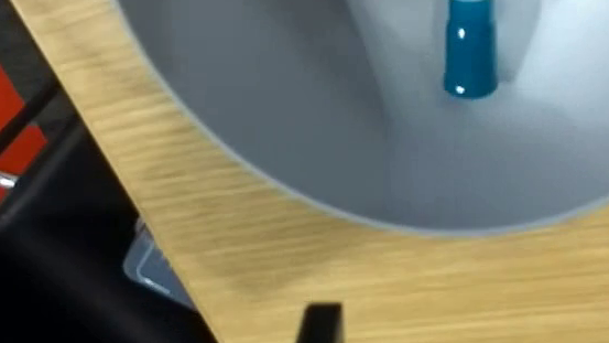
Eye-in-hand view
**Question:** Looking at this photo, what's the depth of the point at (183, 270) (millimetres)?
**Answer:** The point at (183, 270) sits about 374 millimetres away.

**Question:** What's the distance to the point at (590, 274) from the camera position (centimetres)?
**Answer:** It's roughly 31.3 centimetres from the lens.

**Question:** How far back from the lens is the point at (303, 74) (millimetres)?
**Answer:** Maybe 257 millimetres.

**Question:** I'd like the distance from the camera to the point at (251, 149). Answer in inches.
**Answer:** About 9.1 inches.

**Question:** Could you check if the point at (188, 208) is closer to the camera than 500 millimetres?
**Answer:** yes

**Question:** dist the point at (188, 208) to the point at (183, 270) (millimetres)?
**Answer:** About 36 millimetres, straight-line.

